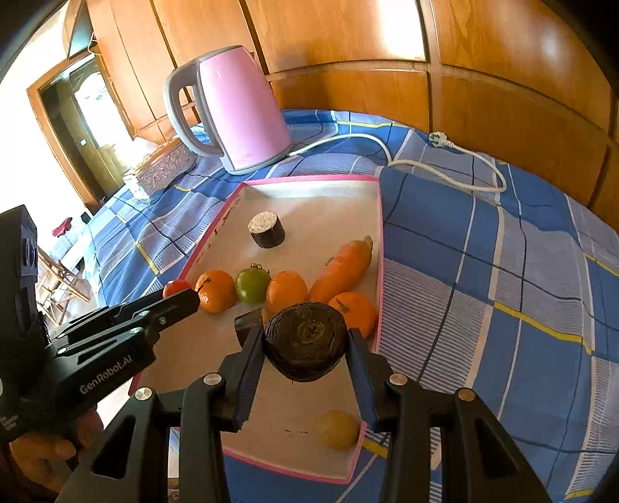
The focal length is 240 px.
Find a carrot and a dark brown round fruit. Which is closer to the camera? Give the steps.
Carrot: pixel (347, 267), depth ≈ 19.0 cm
Dark brown round fruit: pixel (306, 339), depth ≈ 10.8 cm
Depths: 10.8 < 19.0
Closer: dark brown round fruit
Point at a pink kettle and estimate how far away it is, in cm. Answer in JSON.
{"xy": [239, 112], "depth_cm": 31.3}
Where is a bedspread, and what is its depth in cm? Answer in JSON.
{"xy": [501, 289], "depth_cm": 17.1}
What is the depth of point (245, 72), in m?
0.28
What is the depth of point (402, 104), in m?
0.34
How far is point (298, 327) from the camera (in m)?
0.11
